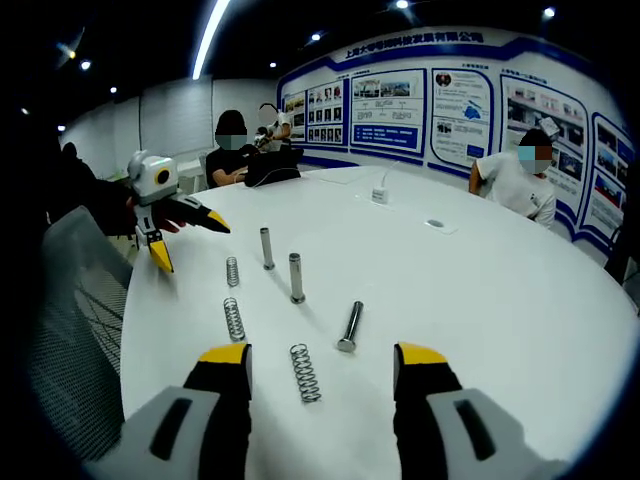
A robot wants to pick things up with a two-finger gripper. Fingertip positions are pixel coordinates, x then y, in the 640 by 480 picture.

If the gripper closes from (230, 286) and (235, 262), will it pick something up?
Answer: No

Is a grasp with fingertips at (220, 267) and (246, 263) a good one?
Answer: Yes

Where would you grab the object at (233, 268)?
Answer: [[216, 274], [249, 267]]

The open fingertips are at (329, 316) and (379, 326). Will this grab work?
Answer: Yes

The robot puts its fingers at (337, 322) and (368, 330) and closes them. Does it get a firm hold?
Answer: Yes

